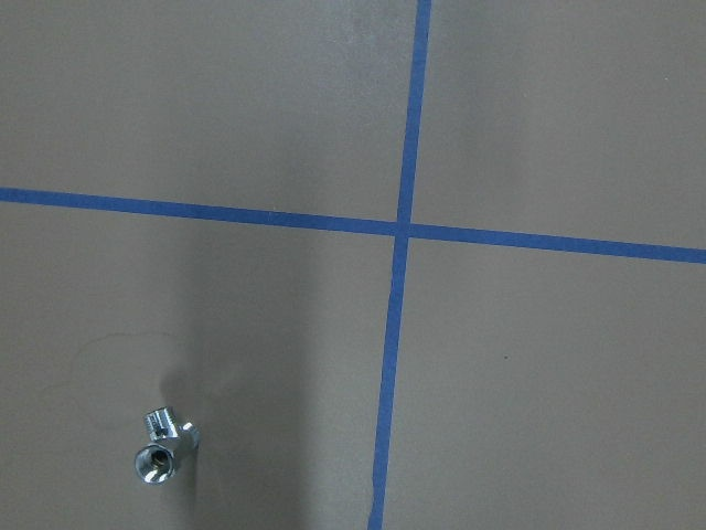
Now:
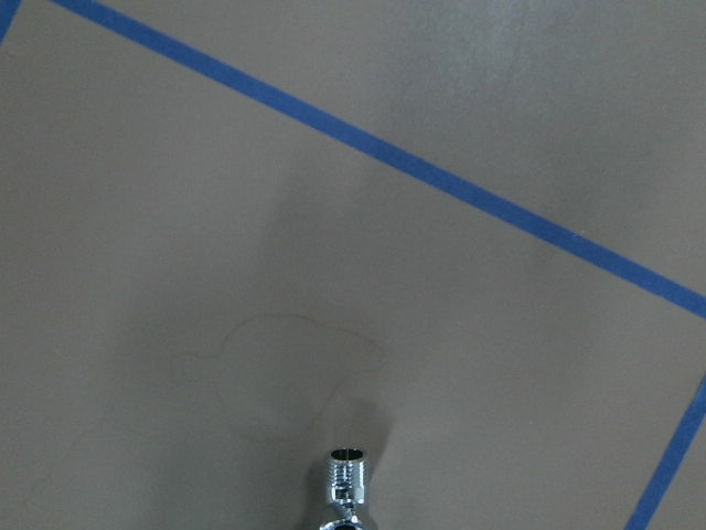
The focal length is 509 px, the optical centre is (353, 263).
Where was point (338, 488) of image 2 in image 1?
[155, 431]
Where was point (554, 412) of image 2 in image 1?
[304, 337]
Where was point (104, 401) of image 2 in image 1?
[4, 437]
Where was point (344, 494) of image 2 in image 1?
[160, 433]
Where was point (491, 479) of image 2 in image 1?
[279, 398]
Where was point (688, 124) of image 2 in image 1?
[319, 117]
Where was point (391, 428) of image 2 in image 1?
[199, 388]
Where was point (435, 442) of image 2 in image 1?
[232, 386]
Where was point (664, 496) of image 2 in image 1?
[401, 368]
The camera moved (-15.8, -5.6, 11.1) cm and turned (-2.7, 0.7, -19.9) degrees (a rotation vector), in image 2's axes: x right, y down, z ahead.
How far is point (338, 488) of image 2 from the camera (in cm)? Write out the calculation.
Match in image 1: (155, 431)
Lens distortion: small
Without the rotation = (155, 431) rotated by (2.7, -0.7, 19.9) degrees = (109, 329)
Parallax in x = 109 - 338 = -229 px
Pixels from centre = 109 - 353 = -244 px
Depth = (focal length * move right - pixels from centre * move ahead) / parallax = (509 * (-15.8) - (-244) * 11.1) / (-229) = (-8042.2 - (-2708.4)) / (-229) = -5333.8 / (-229) = 23.3 cm
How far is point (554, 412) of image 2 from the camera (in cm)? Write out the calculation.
Match in image 1: (304, 337)
Lens distortion: small
Without the rotation = (304, 337) rotated by (2.7, -0.7, 19.9) degrees = (280, 291)
Parallax in x = 280 - 554 = -274 px
Pixels from centre = 280 - 353 = -73 px
Depth = (focal length * move right - pixels from centre * move ahead) / parallax = (509 * (-15.8) - (-73) * 11.1) / (-274) = (-8042.2 - (-810.3)) / (-274) = -7231.9 / (-274) = 26.4 cm
